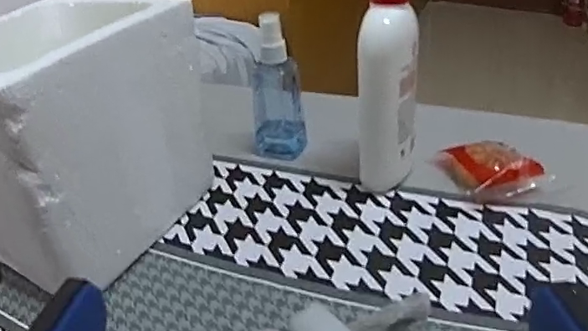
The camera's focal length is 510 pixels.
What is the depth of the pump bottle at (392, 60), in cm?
38.5
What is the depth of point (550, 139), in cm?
46.7
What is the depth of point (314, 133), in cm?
50.3
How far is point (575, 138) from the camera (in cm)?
46.4
